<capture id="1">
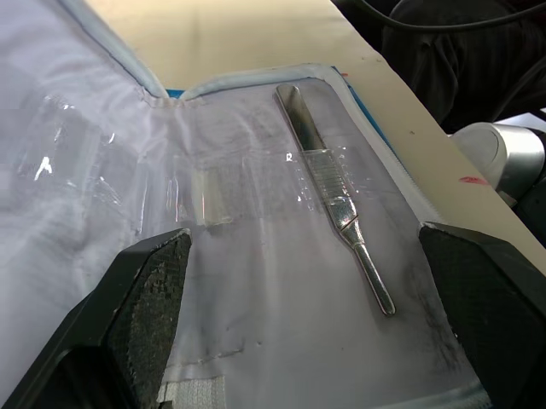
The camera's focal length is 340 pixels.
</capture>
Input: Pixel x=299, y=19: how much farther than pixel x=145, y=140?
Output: Seen from the camera, pixel x=299, y=19 lies further off than pixel x=145, y=140 by about 125 millimetres.
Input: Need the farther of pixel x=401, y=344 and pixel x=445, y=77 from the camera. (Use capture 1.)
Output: As for pixel x=401, y=344 and pixel x=445, y=77, the farther away is pixel x=445, y=77.
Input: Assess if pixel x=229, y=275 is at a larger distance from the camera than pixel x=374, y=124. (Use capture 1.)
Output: No.
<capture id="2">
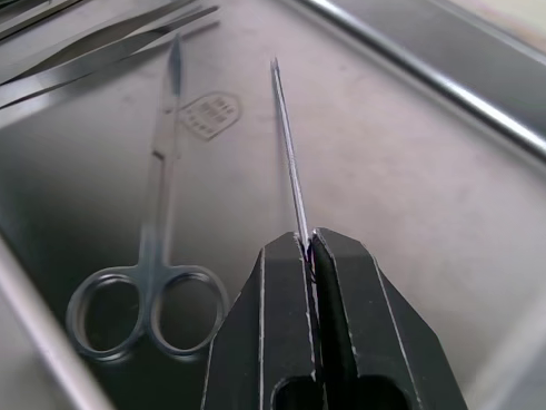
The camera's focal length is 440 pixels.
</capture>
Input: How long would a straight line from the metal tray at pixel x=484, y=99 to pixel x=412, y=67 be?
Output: The 3D distance between the metal tray at pixel x=484, y=99 and pixel x=412, y=67 comes to 28 millimetres.
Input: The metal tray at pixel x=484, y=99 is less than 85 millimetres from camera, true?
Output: No.
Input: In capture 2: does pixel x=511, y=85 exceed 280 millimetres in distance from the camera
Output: No.
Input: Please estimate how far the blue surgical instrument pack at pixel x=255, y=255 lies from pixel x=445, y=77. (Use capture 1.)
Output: The actual distance between the blue surgical instrument pack at pixel x=255, y=255 and pixel x=445, y=77 is close to 667 millimetres.
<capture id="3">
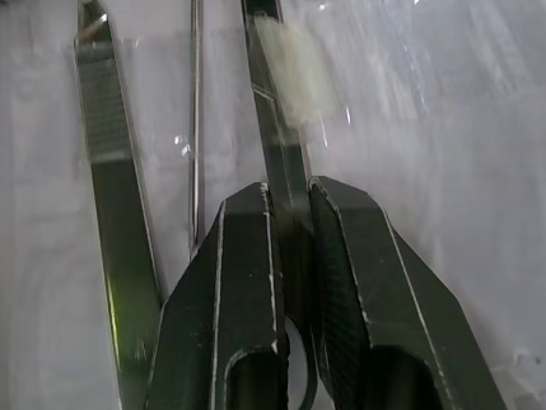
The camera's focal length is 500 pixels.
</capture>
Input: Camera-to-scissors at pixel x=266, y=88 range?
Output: From where the picture was taken, the scissors at pixel x=266, y=88 are about 111 millimetres away.
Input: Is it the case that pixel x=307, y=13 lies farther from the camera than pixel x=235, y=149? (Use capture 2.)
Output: Yes.
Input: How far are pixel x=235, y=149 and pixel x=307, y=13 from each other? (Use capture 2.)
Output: The estimated distance from pixel x=307, y=13 to pixel x=235, y=149 is 78 millimetres.
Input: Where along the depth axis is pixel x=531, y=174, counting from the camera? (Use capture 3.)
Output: The z-distance from the camera to pixel x=531, y=174 is 105 millimetres.
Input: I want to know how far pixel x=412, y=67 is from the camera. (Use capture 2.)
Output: The camera sees pixel x=412, y=67 at a depth of 166 millimetres.
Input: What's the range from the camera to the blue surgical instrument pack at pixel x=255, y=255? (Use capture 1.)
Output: From the lens, the blue surgical instrument pack at pixel x=255, y=255 is about 103 millimetres away.
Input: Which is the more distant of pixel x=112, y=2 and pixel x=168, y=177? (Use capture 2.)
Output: Seen from the camera, of pixel x=112, y=2 and pixel x=168, y=177 the further one is pixel x=112, y=2.
